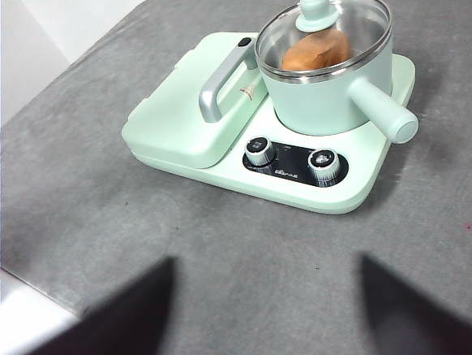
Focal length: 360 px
[INFO] the lid at (x=324, y=35) left/right from fingers: 6.7 centimetres right
[INFO] Wrist-cam up/down from the gripper axis toward the lid at (x=324, y=35): Up
[INFO] the lid at (x=324, y=35) along-axis offset from the fingertips: 34.7 centimetres
